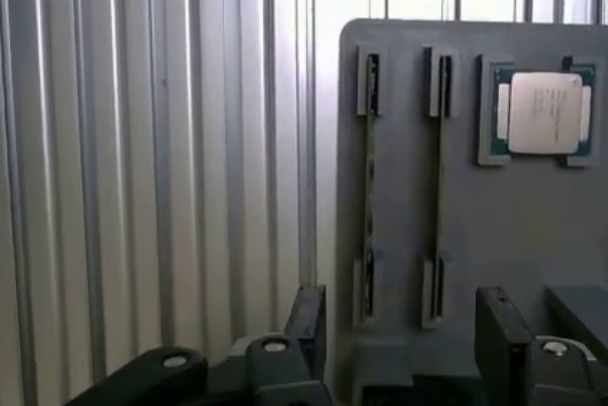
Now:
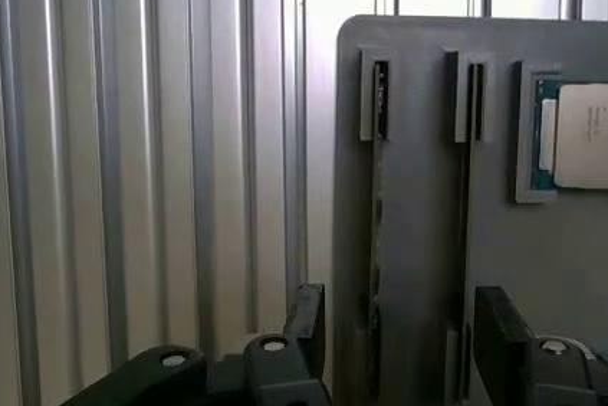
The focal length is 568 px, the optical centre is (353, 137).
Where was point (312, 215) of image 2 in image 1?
[320, 176]
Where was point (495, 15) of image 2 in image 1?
[462, 18]
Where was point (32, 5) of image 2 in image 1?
[101, 10]
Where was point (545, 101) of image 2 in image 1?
[501, 85]
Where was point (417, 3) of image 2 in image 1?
[402, 9]
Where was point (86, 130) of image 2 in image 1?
[142, 109]
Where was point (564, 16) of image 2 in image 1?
[518, 18]
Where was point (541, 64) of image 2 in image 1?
[497, 56]
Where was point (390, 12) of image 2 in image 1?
[381, 16]
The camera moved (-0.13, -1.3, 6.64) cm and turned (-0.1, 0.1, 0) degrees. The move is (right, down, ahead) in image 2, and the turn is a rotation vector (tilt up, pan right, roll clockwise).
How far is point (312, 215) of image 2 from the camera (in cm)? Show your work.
Same point in image 1: (320, 176)
Lens distortion: small
With the camera's turn undone = (320, 176) rotated by (0.1, -0.1, 0) degrees = (319, 175)
Shift in y = 175 - 215 = -40 px
Pixels from centre = 175 - 137 = 38 px
Depth = (focal length * move down - pixels from centre * move ahead) / shift = (568 * (-1.3) - 38 * 6.64) / (-40) = (-738.4 - 252.32) / (-40) = -990.72 / (-40) = 24.8 cm
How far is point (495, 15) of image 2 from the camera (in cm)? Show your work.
Same point in image 1: (462, 18)
Lens distortion: small
With the camera's turn undone = (462, 18) rotated by (0.1, -0.1, 0) degrees = (461, 17)
Shift in x = 461 - 495 = -34 px
Pixels from centre = 461 - 353 = 108 px
Depth = (focal length * move right - pixels from centre * move ahead) / shift = (568 * (-0.13) - 108 * 6.64) / (-34) = (-73.84 - 717.12) / (-34) = -790.96 / (-34) = 23.3 cm
